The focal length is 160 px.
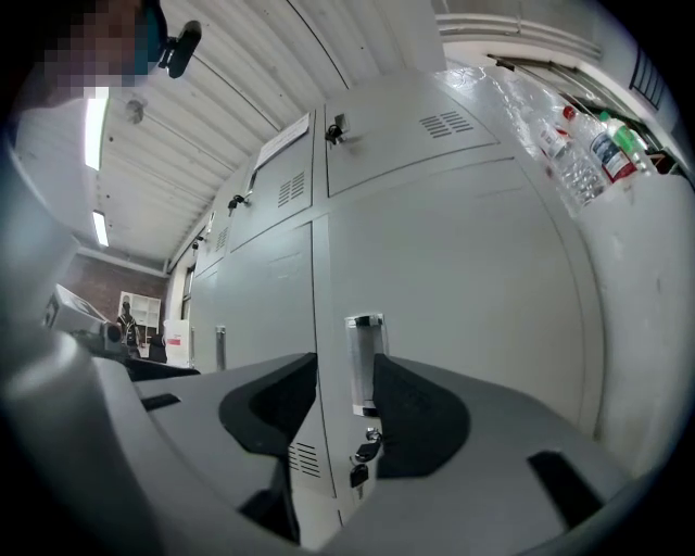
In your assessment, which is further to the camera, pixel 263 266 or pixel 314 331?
pixel 263 266

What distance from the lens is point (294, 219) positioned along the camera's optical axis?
264 mm

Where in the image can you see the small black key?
(358,472)

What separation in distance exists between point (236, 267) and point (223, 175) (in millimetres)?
2046

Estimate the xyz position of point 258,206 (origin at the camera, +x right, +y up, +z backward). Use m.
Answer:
(-0.207, 0.157, -0.341)

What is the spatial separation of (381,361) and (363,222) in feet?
0.533

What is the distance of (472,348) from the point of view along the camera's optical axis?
0.389ft

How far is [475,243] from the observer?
0.137 metres

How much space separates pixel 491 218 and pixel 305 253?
23.4 cm

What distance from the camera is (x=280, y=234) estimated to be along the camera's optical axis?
0.272 metres

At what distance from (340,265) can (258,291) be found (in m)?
0.163

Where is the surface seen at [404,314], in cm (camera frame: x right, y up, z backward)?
(5.7, -4.1, -15.5)

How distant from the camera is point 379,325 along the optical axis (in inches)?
6.41

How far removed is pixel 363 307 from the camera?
175mm

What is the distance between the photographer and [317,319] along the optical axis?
0.197 m

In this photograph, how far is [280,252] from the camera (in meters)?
0.259

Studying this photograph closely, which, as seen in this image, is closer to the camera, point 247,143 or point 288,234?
point 288,234

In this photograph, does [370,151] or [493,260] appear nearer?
[493,260]
